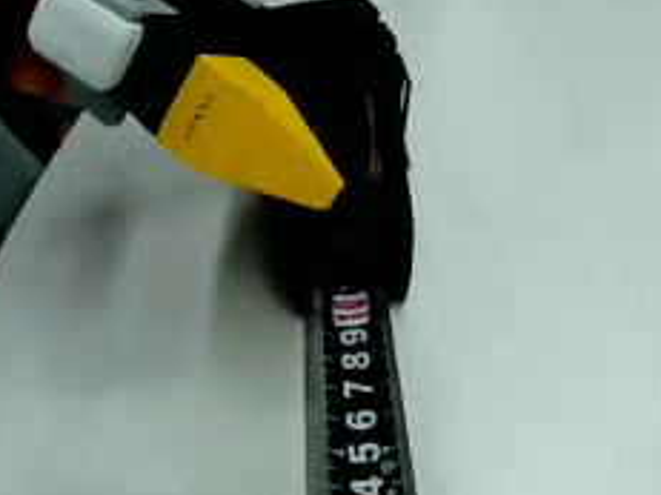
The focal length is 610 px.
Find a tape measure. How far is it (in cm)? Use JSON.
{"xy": [361, 484], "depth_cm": 14.4}
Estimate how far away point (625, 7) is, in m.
0.396
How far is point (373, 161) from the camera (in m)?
0.180
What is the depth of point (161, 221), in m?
0.251
